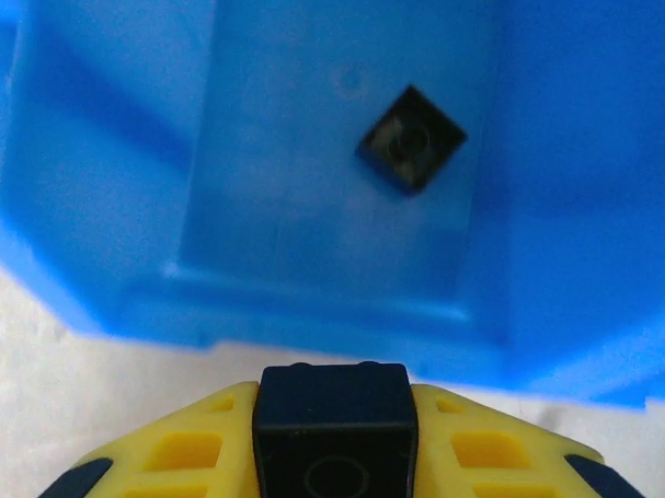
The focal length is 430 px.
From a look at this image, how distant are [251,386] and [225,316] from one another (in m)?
0.052

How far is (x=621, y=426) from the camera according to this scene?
0.672 feet

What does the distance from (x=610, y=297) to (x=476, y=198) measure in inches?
3.61

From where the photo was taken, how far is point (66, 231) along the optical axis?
0.097 meters

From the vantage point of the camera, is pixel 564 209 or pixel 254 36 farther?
pixel 254 36

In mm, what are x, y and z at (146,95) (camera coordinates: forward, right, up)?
(130, -56, 47)

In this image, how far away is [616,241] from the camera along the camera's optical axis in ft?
0.347

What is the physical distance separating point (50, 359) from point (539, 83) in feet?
0.749

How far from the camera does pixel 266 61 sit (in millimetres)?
187

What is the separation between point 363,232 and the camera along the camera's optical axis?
0.190m

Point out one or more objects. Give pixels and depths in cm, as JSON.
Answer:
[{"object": "small black lego", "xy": [334, 446], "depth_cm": 6.8}]

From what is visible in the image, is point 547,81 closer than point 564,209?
No

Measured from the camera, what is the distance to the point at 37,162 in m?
0.085

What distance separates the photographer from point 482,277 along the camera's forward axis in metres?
0.171

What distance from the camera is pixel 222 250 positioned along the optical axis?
0.186 meters

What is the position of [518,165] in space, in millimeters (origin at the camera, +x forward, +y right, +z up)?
(160, 70, 31)

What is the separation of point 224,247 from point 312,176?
0.049 m

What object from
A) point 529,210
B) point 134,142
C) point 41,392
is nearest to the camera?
point 134,142
